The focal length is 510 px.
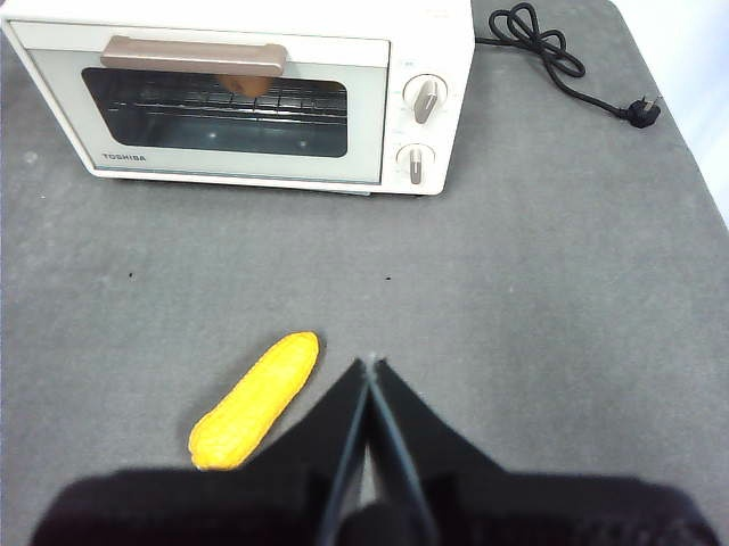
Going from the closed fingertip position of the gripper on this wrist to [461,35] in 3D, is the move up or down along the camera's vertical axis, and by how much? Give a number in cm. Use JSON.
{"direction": "up", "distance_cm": 20.3}

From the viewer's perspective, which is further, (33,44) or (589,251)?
(589,251)

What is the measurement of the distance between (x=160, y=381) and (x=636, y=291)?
17.89 inches

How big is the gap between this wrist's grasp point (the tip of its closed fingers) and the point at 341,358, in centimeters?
33.0

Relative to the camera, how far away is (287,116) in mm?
462

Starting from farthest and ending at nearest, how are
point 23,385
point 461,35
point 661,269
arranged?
point 661,269
point 23,385
point 461,35

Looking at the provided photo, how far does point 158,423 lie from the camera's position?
1.374 feet

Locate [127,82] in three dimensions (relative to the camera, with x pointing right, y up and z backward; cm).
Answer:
(-20.7, 15.9, -43.3)

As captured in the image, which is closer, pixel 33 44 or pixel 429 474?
pixel 429 474

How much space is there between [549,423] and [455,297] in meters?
0.14

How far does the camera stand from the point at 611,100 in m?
0.67

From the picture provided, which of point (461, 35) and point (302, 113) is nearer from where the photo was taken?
point (461, 35)

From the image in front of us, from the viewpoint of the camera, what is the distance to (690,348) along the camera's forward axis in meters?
0.48

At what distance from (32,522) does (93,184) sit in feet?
1.09

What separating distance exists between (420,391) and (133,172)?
0.36 metres

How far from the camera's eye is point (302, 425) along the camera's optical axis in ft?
0.30

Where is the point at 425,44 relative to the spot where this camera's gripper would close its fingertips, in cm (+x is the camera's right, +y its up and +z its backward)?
(3.9, 19.7, -25.6)

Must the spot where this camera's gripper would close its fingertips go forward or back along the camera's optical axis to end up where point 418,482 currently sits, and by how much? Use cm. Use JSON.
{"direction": "back", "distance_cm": 5.8}

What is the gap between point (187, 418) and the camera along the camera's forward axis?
42.2cm

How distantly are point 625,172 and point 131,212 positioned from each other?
1.813ft

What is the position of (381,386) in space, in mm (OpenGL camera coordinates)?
(2, -25, -112)

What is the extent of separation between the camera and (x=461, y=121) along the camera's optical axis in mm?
639

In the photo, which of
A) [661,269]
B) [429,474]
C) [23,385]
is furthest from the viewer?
[661,269]

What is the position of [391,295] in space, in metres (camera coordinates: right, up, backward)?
(0.017, -0.023, -0.498)

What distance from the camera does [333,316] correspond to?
0.48 metres

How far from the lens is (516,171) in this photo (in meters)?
0.60

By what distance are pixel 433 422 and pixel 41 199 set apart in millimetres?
575
